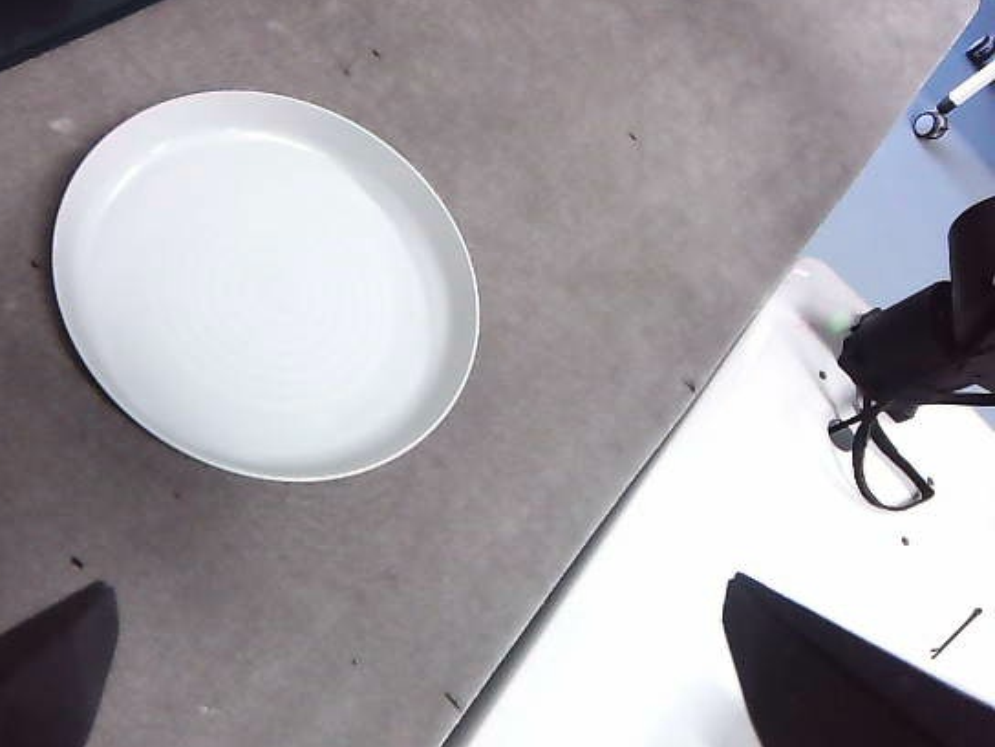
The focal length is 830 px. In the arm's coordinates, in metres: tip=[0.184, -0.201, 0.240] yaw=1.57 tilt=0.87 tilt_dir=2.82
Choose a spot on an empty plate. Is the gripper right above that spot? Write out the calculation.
Empty plate: pixel (264, 281)
Going straight down, the gripper lands at: (225, 725)
Offset right in the picture ≈ -0.003 m
Offset up in the picture ≈ 0.186 m
Picture right, in the arm's axes = (cos(yaw), sin(yaw)) = (cos(1.57), sin(1.57)) = (0.001, 1.000)
Picture up, in the arm's axes = (-sin(yaw), cos(yaw)) = (-1.000, 0.001)
Move = offset right * picture right + offset up * picture up = -0.003 * (0.001, 1.000) + 0.186 * (-1.000, 0.001) = (-0.186, -0.003) m
Goal = tip + move = (0.184, -0.201) + (-0.186, -0.003) = (-0.002, -0.204) m
Distance to move = sqrt((-0.186)^2 + (-0.003)^2) = 0.186 m
Lined up (within 0.02 m)? 0.186 >= 0.02, so no
